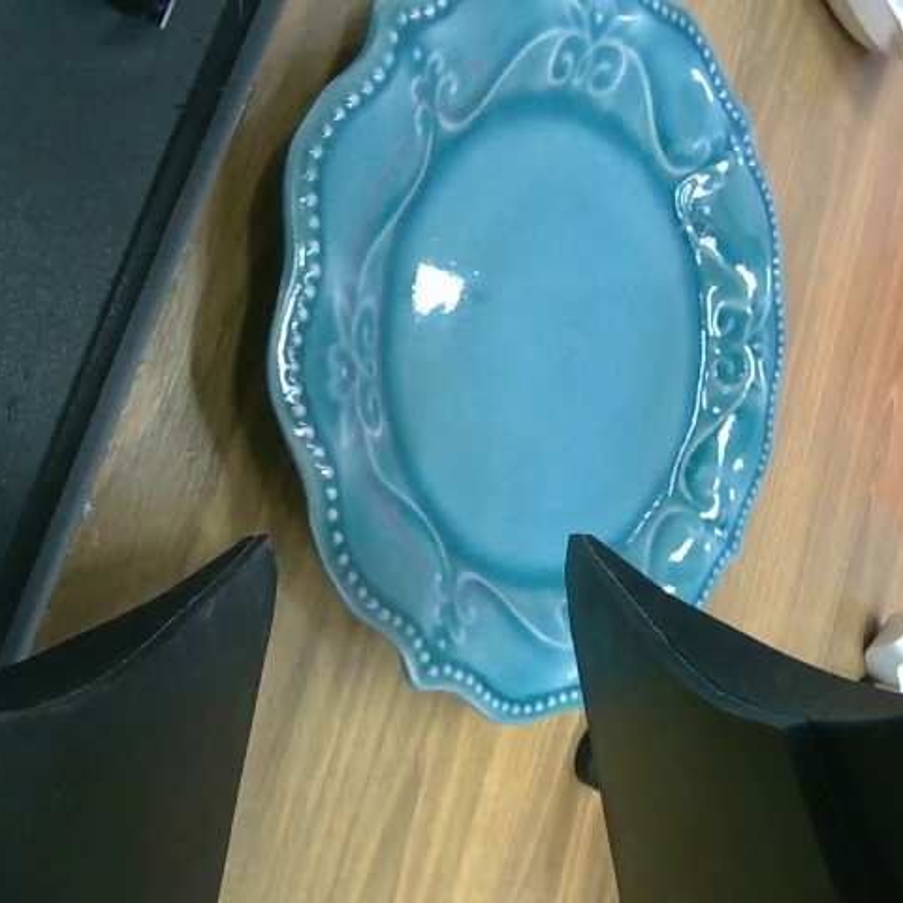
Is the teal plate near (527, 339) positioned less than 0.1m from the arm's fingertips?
Yes.
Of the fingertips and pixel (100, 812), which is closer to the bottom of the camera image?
Pixel (100, 812).
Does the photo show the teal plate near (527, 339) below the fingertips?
No.
